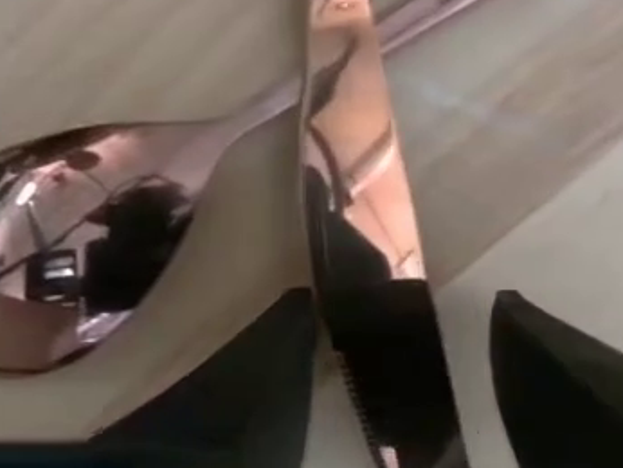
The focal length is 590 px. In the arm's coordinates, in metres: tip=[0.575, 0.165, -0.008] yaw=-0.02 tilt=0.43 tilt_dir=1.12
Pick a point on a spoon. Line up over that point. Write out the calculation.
Spoon: pixel (65, 254)
Where the gripper would land: (390, 313)
Offset right in the picture ~ -0.053 m
Offset up in the picture ~ 0.012 m
Picture right, in the arm's axes = (cos(yaw), sin(yaw)) = (cos(-0.02), sin(-0.02)) = (1.000, -0.020)
Picture up, in the arm's axes = (-sin(yaw), cos(yaw)) = (0.020, 1.000)
Move = offset right * picture right + offset up * picture up = -0.053 * (1.000, -0.020) + 0.012 * (0.020, 1.000) = (-0.053, 0.013) m
Goal = tip + move = (0.575, 0.165) + (-0.053, 0.013) = (0.522, 0.178) m
Distance to move = sqrt((-0.053)**2 + 0.013**2) = 0.055 m
Lined up already (within 0.02 m)? 0.055 >= 0.02, so no
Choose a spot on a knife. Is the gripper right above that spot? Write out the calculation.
Knife: pixel (343, 157)
Where the gripper would land: (390, 313)
Offset right in the picture ~ -0.014 m
Offset up in the picture ~ 0.026 m
Picture right, in the arm's axes = (cos(yaw), sin(yaw)) = (cos(-0.02), sin(-0.02)) = (1.000, -0.020)
Picture up, in the arm's axes = (-sin(yaw), cos(yaw)) = (0.020, 1.000)
Move = offset right * picture right + offset up * picture up = -0.014 * (1.000, -0.020) + 0.026 * (0.020, 1.000) = (-0.013, 0.026) m
Goal = tip + move = (0.575, 0.165) + (-0.013, 0.026) = (0.562, 0.191) m
Distance to move = sqrt((-0.013)**2 + 0.026**2) = 0.029 m
Lined up (within 0.02 m)? 0.029 >= 0.02, so no
